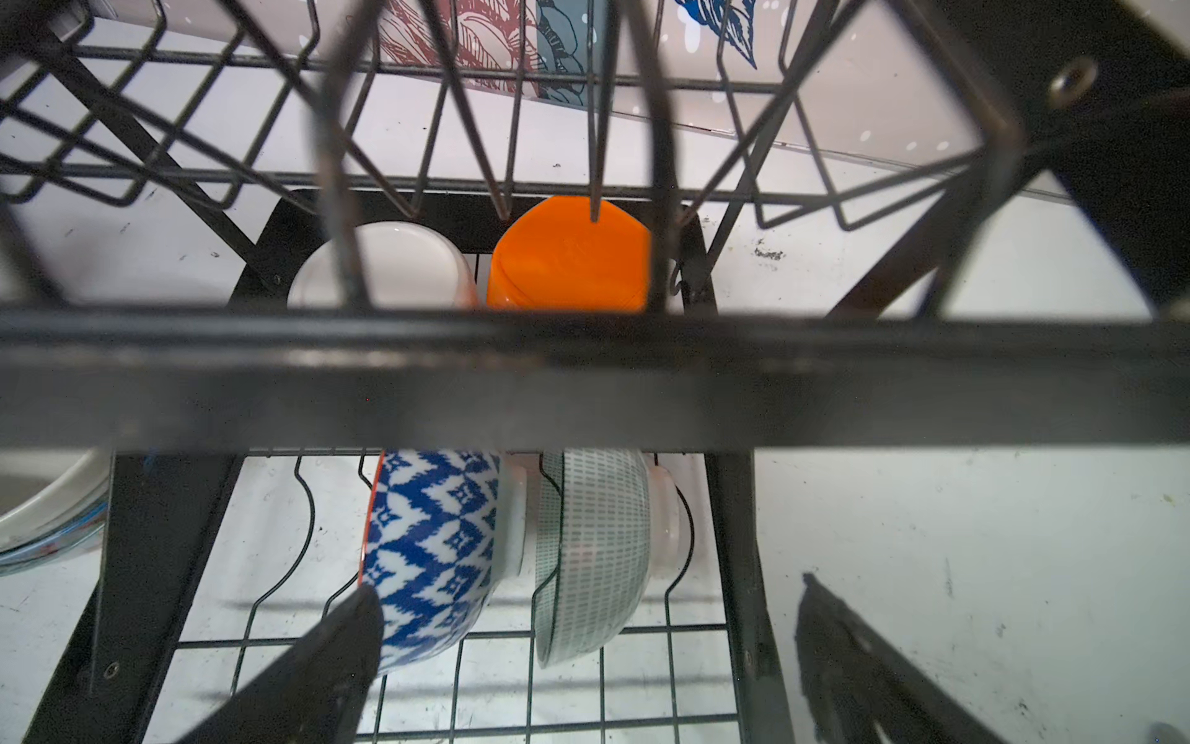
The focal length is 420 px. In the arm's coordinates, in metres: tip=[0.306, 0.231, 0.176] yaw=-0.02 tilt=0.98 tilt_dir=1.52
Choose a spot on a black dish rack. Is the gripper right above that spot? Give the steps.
Black dish rack: at (1068, 81)
Going straight down, the gripper lands at: (579, 608)
Error right in the image ≈ 0.075 m
Error up in the image ≈ 0.069 m
Image right, in the arm's axes = (cos(yaw), sin(yaw)) = (cos(-0.02), sin(-0.02)) = (1.000, -0.020)
Image up, in the arm's axes = (-sin(yaw), cos(yaw)) = (0.020, 1.000)
Move = error right · image right + error up · image up = 0.075 · (1.000, -0.020) + 0.069 · (0.020, 1.000) = (0.076, 0.068) m
Goal = tip + move = (0.306, 0.231) + (0.076, 0.068) = (0.382, 0.299) m
Distance to move = √(0.076² + 0.068²) = 0.102 m
Lined up (within 0.02 m)? 0.102 ≥ 0.02, so no
